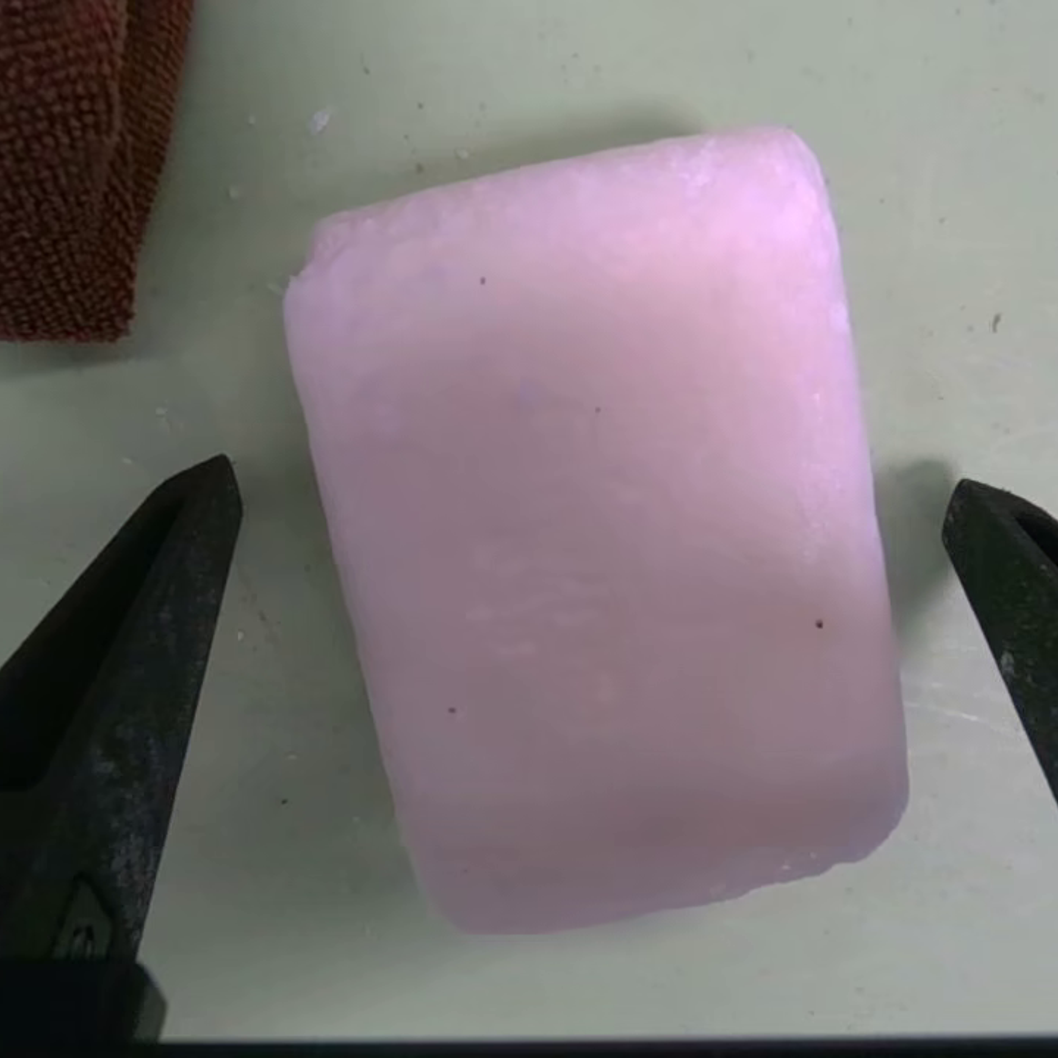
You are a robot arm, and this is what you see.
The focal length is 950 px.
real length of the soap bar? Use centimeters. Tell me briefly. 8.4 centimeters or so.
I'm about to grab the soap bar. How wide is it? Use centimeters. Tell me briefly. Something like 5.8 centimeters.
